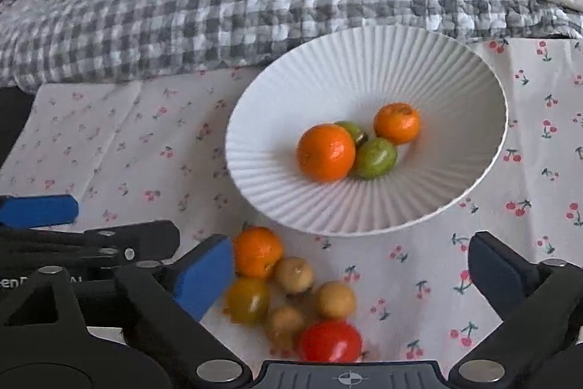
- depth to the white ribbed plate @ x=342, y=76 (cm): 39.4
- the white ribbed plate @ x=342, y=76 measured width (cm): 21.1
- Euclidean distance the white ribbed plate @ x=342, y=76 to the red tomato @ x=325, y=341 (cm): 23.2
